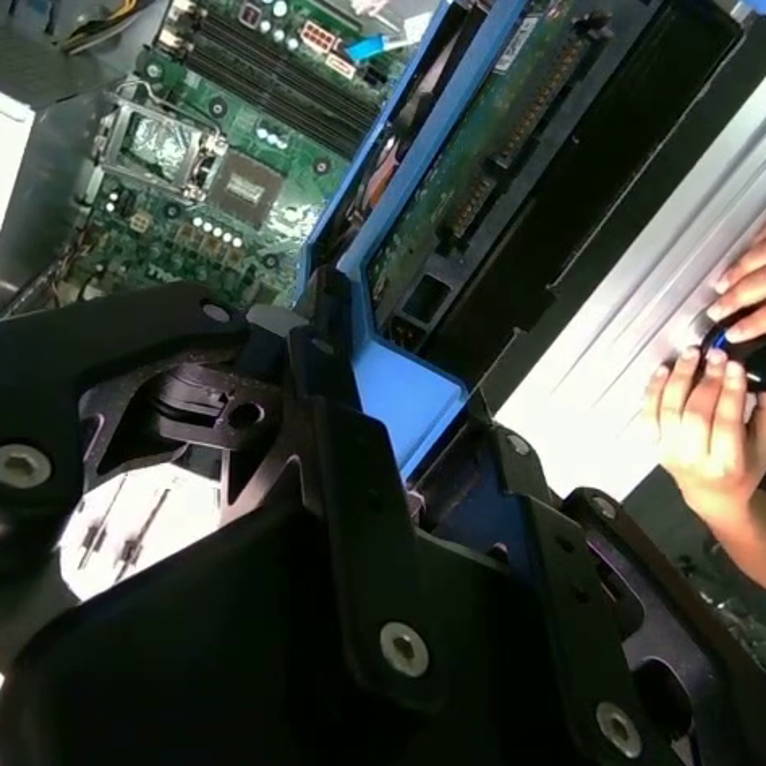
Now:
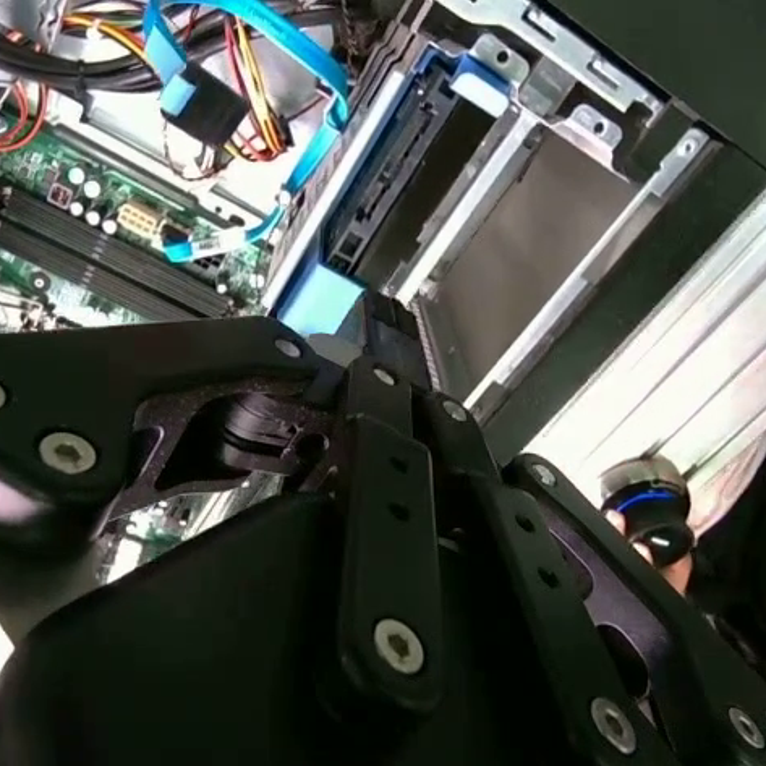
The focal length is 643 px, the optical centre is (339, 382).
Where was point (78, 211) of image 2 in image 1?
[266, 28]
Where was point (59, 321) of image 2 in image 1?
[230, 148]
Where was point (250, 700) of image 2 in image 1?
on the gripper
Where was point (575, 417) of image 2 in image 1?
[679, 250]
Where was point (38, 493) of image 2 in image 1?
on the gripper
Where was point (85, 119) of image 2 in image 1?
out of view
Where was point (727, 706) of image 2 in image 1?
on the gripper
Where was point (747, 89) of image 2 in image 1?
out of view
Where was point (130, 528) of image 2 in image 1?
hidden
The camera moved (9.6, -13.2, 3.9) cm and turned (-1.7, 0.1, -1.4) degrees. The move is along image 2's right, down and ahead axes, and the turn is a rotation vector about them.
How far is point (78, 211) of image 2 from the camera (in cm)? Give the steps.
Same point in image 1: (266, 28)
Lens distortion: small
Without the rotation = (266, 28) rotated by (1.7, -0.1, 1.4) degrees = (273, 1)
Shift in y = 1 − 211 = -210 px
Pixels from centre = 1 − 382 = -381 px
Depth = (focal length × move down − pixels from centre × move ahead) ÷ shift = (643 × (-13.2) − (-381) × 3.9) ÷ (-210) = (-8487.6 − (-1485.9)) ÷ (-210) = -7001.7 ÷ (-210) = 33.3 cm
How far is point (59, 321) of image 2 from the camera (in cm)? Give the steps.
Same point in image 1: (230, 148)
Lens distortion: small
Without the rotation = (230, 148) rotated by (1.7, -0.1, 1.4) degrees = (234, 123)
Shift in y = 123 − 321 = -198 px
Pixels from centre = 123 − 382 = -259 px
Depth = (focal length × move down − pixels from centre × move ahead) ÷ shift = (643 × (-13.2) − (-259) × 3.9) ÷ (-198) = (-8487.6 − (-1010.1)) ÷ (-198) = -7477.5 ÷ (-198) = 37.8 cm
